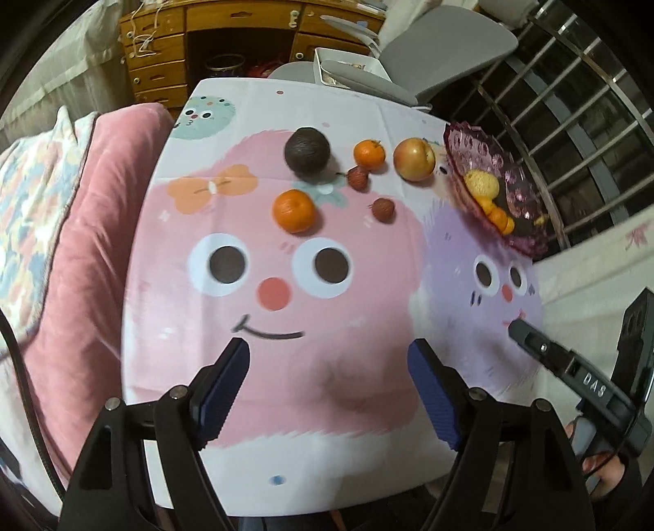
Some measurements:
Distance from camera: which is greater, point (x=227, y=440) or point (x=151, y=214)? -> point (x=151, y=214)
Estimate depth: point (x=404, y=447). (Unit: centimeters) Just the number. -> 23.6
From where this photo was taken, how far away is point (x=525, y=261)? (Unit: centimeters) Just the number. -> 38.6
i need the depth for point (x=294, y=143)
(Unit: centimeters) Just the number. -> 25.6
